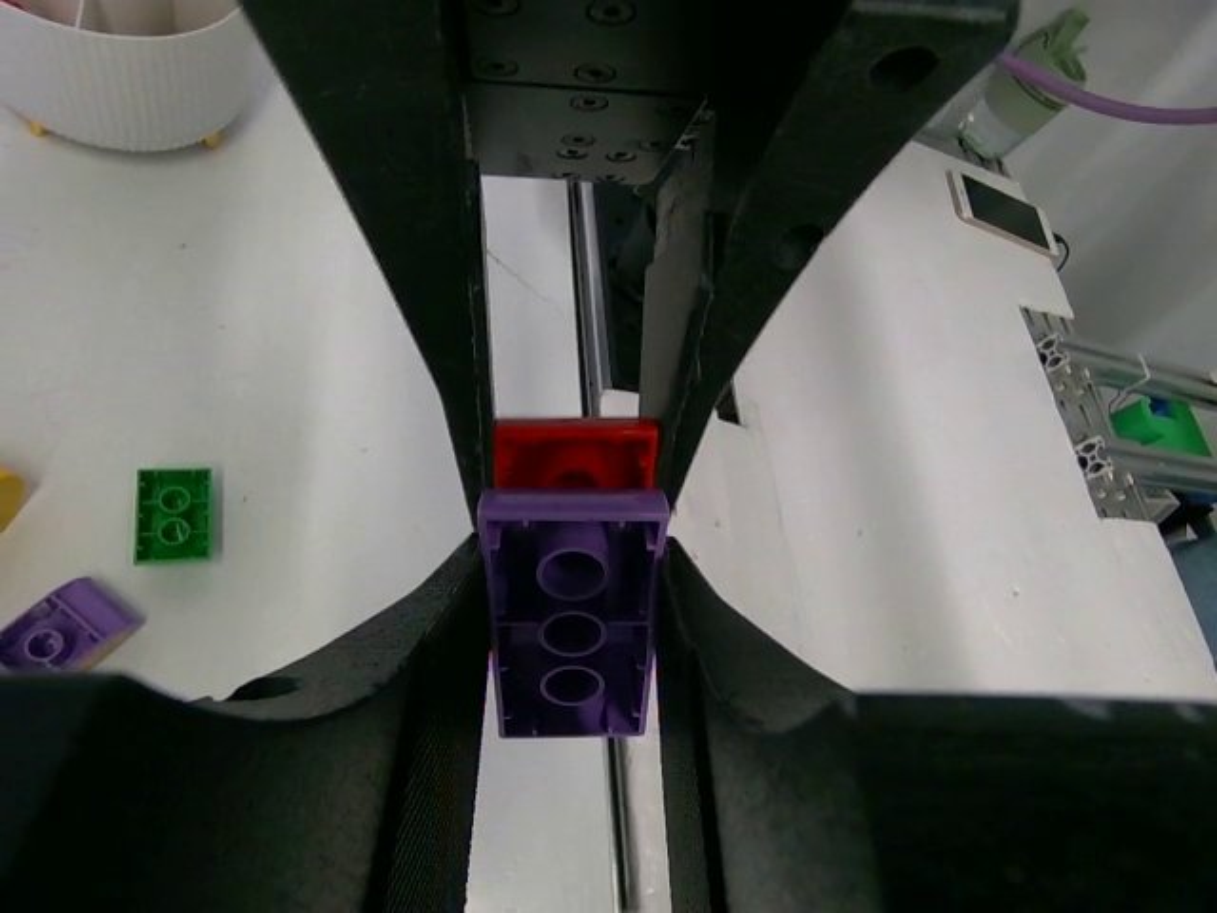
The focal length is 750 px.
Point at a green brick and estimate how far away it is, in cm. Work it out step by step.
Location: (173, 516)
Endpoints: (174, 468), (174, 562)
Size in the image = 562 − 468 = 94 px
True size ≈ 4.6 cm
Distance from the camera = focal length × true size / size in the image = 750 × 4.6 / 94 = 36.7 cm
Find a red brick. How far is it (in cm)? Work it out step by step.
Location: (575, 455)
Endpoints: (495, 454), (656, 454)
Size in the image = 656 − 495 = 161 px
True size ≈ 3.1 cm
Distance from the camera = focal length × true size / size in the image = 750 × 3.1 / 161 = 14.4 cm
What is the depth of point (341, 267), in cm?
46.7
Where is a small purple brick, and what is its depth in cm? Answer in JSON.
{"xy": [67, 624], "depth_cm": 31.6}
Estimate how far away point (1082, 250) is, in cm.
108.0
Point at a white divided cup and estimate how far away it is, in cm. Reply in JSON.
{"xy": [120, 73], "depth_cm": 37.7}
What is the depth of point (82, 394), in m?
0.374
